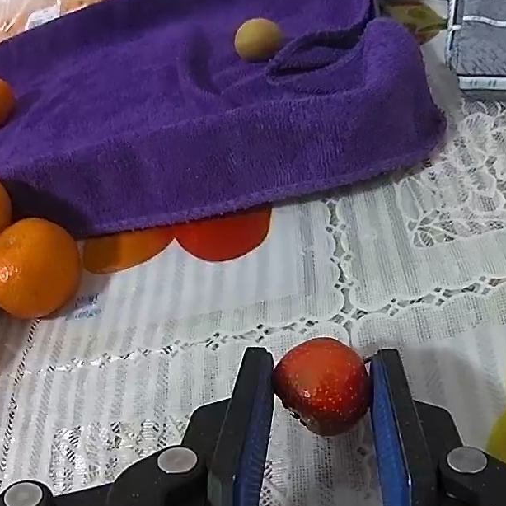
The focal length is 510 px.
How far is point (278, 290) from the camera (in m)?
0.162
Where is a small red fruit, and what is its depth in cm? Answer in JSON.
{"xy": [320, 397], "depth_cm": 10.9}
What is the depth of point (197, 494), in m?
0.072
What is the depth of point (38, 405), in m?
0.148
